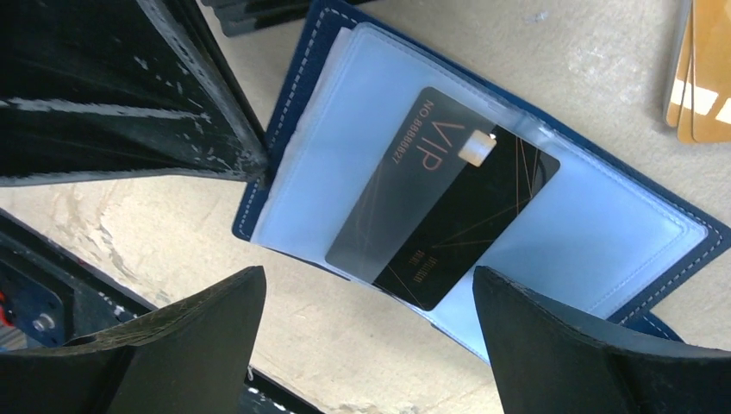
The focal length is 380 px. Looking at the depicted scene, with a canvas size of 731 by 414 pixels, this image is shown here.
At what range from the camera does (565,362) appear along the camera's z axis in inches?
3.04

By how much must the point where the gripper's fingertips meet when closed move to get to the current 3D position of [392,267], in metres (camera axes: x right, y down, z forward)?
(0.010, -0.003, 0.008)

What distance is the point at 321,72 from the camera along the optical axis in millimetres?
114

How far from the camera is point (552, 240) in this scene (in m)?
0.133

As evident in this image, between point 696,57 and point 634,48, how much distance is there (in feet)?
0.057

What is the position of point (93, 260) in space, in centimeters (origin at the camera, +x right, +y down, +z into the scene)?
(-19.0, 3.3, 25.2)

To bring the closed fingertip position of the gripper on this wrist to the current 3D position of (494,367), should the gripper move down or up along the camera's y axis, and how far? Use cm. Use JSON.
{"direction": "down", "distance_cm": 2.4}

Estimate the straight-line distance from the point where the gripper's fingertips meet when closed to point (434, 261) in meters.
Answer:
0.028

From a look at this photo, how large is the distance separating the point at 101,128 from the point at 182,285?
0.159 meters

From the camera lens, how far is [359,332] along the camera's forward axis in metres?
0.200

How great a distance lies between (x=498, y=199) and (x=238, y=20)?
0.122 meters

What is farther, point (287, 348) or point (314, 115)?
point (287, 348)

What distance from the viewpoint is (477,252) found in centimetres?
14.5

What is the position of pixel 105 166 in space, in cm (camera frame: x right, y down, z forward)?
(-7.3, -1.2, 10.1)

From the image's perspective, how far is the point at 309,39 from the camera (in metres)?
0.110

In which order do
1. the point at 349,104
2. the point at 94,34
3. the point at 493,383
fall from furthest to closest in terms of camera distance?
the point at 493,383
the point at 349,104
the point at 94,34

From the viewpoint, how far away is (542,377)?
0.087m

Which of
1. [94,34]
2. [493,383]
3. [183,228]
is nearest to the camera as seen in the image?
[94,34]

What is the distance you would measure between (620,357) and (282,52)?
0.148 meters

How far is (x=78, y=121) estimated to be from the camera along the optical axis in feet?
0.304

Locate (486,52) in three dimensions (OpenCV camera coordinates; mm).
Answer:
(39, -55, 128)

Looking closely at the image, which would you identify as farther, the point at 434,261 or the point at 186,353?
the point at 434,261

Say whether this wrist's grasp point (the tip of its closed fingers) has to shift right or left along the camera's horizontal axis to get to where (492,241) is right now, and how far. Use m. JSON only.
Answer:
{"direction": "right", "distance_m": 0.047}

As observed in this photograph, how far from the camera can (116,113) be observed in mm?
89

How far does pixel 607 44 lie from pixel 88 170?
0.513ft

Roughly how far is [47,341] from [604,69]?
401 millimetres
